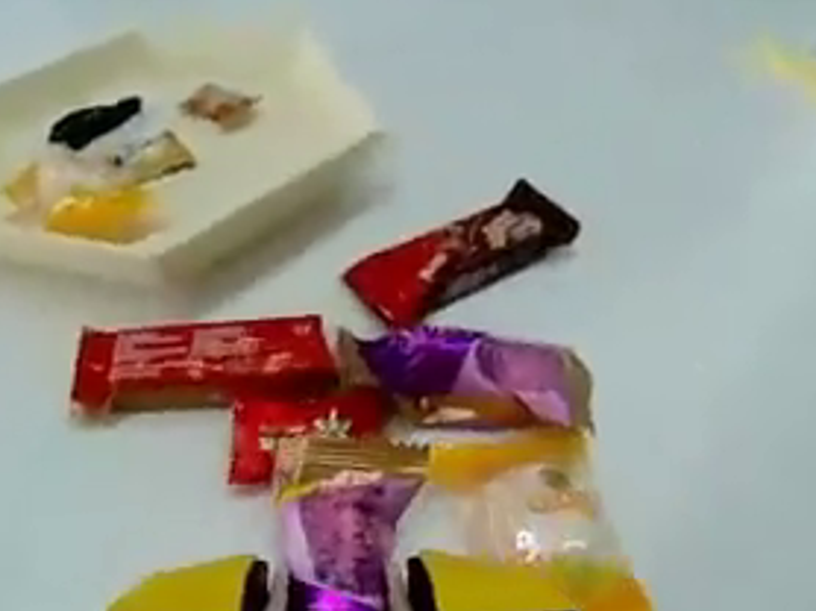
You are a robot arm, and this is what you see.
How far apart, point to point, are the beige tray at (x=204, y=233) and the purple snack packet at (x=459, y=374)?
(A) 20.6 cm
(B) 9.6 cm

(B) 9.6 cm

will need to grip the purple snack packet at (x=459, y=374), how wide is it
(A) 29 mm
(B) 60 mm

(A) 29 mm

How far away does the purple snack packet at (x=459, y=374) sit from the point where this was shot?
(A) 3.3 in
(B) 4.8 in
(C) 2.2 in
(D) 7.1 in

(D) 7.1 in

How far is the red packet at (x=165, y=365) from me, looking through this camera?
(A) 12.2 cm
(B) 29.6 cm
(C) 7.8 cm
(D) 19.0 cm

(D) 19.0 cm

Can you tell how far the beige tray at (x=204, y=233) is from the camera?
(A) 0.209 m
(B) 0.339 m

(A) 0.209 m

